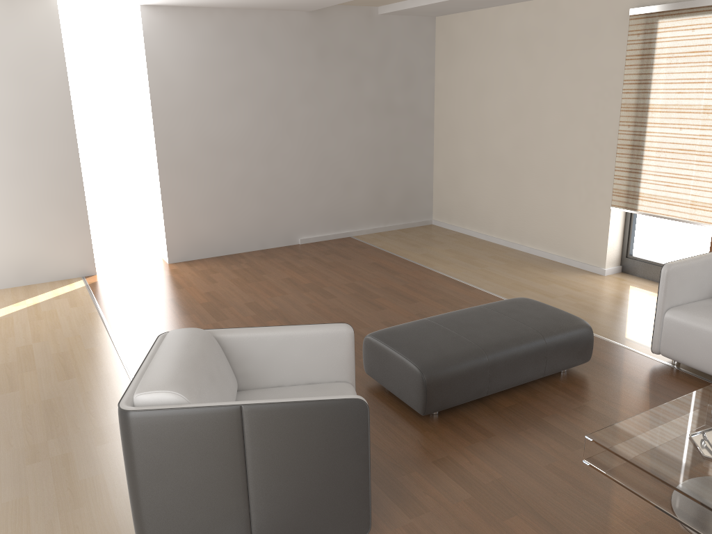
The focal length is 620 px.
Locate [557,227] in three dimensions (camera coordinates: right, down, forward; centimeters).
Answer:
(202, -39, 619)

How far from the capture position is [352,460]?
7.57 feet

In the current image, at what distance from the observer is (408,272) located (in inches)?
236

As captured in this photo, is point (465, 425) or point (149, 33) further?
point (149, 33)

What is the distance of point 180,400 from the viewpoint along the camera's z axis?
88.7 inches

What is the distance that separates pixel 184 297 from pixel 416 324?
2.49 meters

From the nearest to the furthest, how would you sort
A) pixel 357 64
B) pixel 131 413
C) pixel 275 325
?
pixel 131 413, pixel 275 325, pixel 357 64

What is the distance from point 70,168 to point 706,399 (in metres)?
5.42

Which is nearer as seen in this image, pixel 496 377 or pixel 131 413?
pixel 131 413

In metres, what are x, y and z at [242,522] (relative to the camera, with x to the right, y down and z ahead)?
(-0.43, 0.97, 2.35)

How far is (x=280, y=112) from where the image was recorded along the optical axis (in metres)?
6.66

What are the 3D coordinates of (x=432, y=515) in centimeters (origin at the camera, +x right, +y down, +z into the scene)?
(32, 105, 261)

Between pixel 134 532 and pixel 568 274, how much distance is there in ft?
14.7

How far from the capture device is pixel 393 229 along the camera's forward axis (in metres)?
7.72

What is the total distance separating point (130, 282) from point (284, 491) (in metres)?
4.05

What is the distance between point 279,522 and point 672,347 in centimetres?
273

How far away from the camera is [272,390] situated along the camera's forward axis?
2924 millimetres

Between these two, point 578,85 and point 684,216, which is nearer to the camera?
point 684,216

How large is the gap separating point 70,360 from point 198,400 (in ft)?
7.54

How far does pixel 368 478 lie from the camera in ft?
7.68

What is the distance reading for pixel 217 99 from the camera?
20.6 feet

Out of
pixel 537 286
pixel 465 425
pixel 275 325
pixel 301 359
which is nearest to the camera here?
pixel 301 359

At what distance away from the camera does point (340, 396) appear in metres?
2.25
